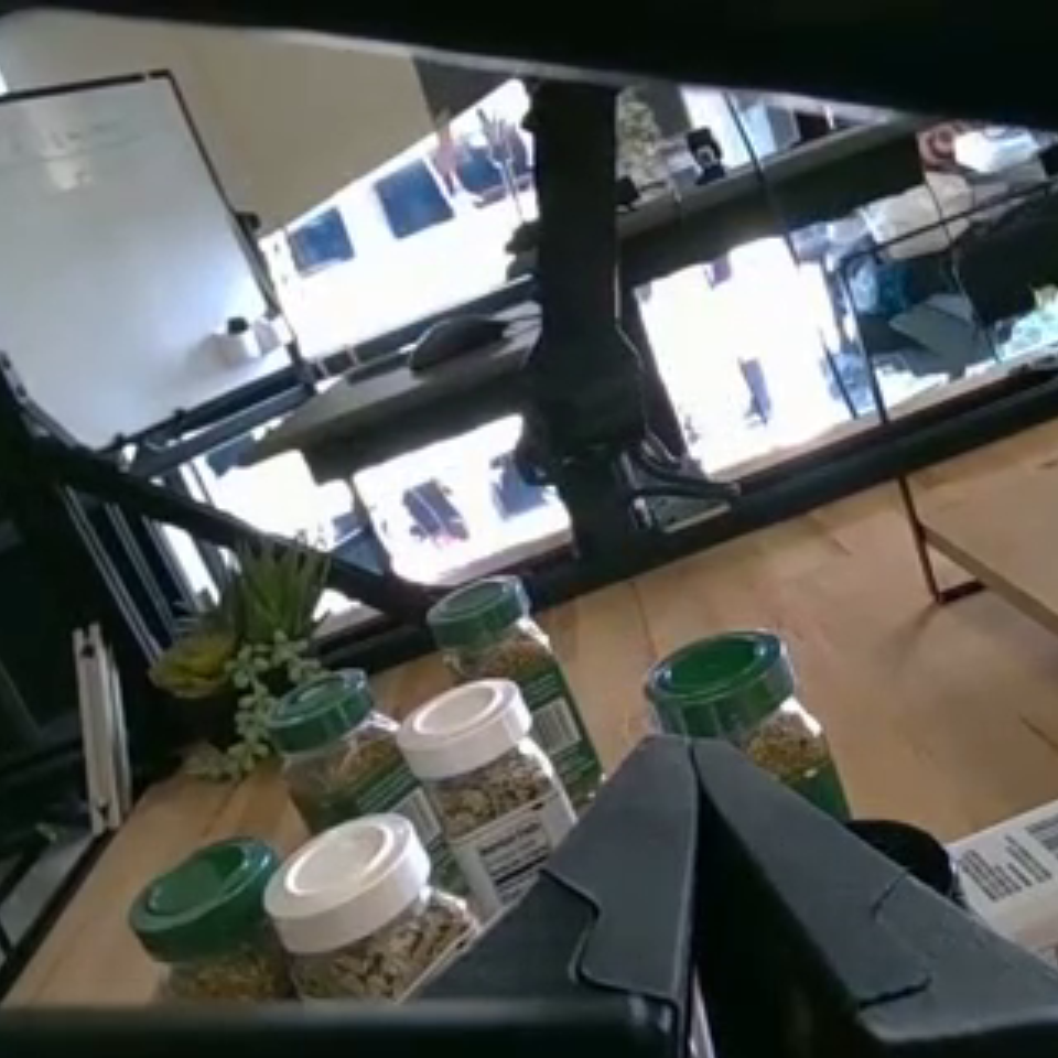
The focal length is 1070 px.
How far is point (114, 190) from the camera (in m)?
2.194
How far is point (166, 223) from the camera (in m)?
2.346
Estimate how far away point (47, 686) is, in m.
2.676
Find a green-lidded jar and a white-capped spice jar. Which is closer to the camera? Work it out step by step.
Green-lidded jar: at (719, 689), depth ~ 30.7 cm
White-capped spice jar: at (477, 758), depth ~ 34.6 cm
Depths: 30.7 < 34.6
Closer: green-lidded jar
